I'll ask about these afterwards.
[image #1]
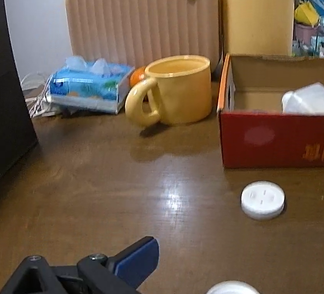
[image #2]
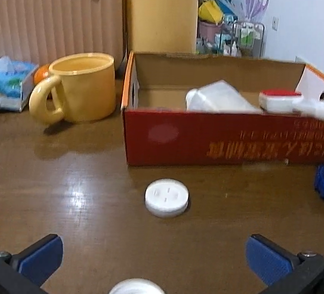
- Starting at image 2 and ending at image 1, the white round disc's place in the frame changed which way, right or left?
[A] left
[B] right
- [B] right
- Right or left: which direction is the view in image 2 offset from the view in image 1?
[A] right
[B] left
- [A] right
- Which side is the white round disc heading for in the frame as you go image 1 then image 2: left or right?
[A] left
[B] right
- [A] left
